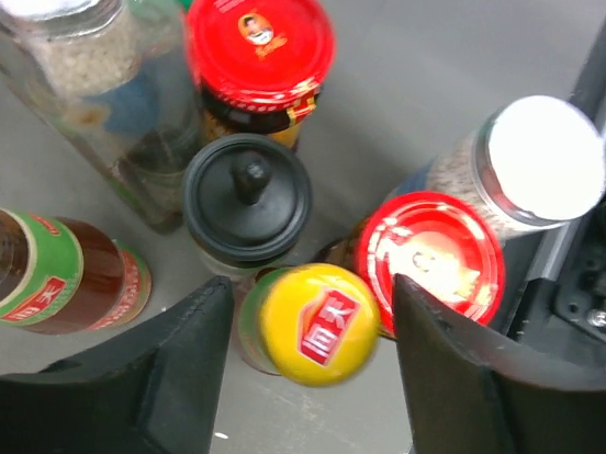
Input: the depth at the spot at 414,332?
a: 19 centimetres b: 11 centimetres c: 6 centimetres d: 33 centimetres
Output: b
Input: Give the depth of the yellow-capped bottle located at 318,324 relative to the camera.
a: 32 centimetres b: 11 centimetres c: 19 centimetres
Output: b
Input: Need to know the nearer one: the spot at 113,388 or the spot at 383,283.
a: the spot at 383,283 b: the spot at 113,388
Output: b
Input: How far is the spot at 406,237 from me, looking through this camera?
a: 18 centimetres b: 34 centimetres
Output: a
